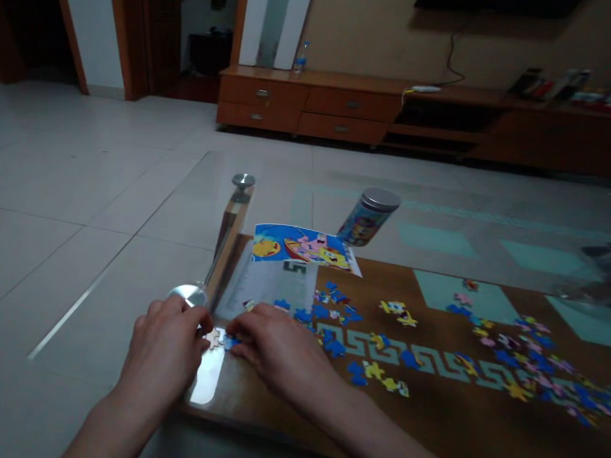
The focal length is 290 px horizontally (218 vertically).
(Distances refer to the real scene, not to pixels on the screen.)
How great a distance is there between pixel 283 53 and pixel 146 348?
194.8cm

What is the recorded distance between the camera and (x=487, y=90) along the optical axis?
1.822 meters

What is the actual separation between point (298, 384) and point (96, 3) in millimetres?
2468

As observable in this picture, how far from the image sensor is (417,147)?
1.860 m

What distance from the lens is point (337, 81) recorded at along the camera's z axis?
161.3 centimetres

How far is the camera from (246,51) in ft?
4.902

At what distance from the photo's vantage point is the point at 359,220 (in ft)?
1.605

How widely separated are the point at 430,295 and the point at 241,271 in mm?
450

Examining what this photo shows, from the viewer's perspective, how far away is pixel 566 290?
1.929 ft

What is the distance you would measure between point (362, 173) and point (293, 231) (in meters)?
1.140

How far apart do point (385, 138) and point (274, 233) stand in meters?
1.514

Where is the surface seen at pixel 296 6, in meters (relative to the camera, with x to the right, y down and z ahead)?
(-0.015, -1.523, 1.327)

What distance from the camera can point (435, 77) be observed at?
5.645 ft

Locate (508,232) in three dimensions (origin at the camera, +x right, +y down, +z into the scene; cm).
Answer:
(36.5, -0.1, 68.6)

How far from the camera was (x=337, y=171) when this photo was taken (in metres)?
1.512

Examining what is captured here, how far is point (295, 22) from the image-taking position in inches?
54.66

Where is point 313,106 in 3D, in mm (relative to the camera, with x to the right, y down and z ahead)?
(53, -872, 1526)

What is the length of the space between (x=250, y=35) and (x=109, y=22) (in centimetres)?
95.1
